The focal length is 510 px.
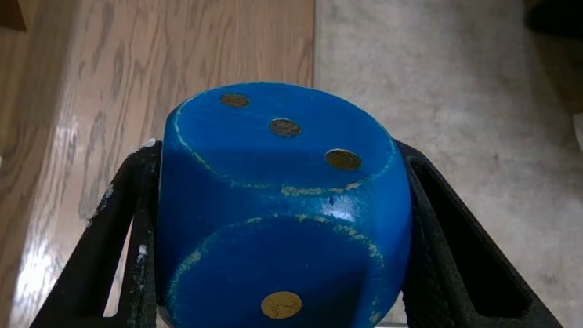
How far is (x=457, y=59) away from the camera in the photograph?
3.598 ft

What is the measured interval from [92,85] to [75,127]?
0.078m

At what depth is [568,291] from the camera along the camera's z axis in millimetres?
1067

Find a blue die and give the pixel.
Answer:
[280,223]

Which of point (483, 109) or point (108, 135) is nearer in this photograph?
point (108, 135)

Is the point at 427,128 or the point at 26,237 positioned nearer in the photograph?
the point at 26,237

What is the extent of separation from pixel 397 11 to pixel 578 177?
50.7cm

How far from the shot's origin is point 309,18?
1.002 meters

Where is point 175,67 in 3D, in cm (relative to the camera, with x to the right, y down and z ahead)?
(-20.5, -16.7, 88.8)

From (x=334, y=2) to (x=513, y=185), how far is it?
50.2 centimetres

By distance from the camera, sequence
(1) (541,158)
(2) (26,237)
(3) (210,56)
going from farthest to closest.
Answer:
(1) (541,158), (3) (210,56), (2) (26,237)

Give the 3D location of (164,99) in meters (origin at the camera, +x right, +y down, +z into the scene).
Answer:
(-0.219, -0.111, 0.869)

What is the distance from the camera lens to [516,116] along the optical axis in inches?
43.93

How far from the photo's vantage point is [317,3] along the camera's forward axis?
39.95 inches

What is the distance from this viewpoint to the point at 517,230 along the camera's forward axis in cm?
105.6

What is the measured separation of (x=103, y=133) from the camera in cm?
82.3

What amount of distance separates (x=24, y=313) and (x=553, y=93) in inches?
43.51

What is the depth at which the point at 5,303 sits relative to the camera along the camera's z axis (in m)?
0.725
